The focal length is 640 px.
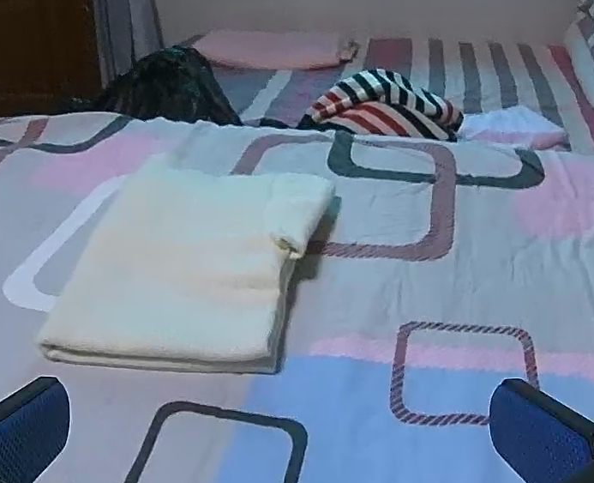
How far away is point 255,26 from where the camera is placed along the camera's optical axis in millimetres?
2235

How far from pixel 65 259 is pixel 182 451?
219 mm

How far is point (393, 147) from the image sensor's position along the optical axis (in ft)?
2.20

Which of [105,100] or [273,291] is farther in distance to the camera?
[105,100]

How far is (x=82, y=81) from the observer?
2414 mm

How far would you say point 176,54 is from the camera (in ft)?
4.17

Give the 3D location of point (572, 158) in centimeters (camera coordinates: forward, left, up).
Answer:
(65.6, -30.4, 9.1)

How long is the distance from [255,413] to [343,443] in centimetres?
5.3

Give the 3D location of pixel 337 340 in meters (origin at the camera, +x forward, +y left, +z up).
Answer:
(0.410, -0.026, -0.064)

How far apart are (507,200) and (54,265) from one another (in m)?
0.40

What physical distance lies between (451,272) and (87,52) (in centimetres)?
222.8

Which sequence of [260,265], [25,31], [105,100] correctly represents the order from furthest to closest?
[25,31] > [105,100] > [260,265]

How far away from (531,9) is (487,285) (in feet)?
6.20

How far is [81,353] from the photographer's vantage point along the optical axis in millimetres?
378

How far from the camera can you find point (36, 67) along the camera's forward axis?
2425mm

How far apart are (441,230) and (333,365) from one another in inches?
7.47

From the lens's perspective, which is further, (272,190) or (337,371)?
(272,190)

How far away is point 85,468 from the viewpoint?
1.019 ft

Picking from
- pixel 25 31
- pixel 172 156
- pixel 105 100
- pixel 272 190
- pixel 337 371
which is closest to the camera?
pixel 337 371

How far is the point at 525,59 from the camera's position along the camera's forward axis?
6.248 ft

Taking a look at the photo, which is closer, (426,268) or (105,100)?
(426,268)

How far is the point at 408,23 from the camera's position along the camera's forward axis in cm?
213.4

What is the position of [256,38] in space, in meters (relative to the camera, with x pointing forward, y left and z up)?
(2.100, 0.136, 0.691)
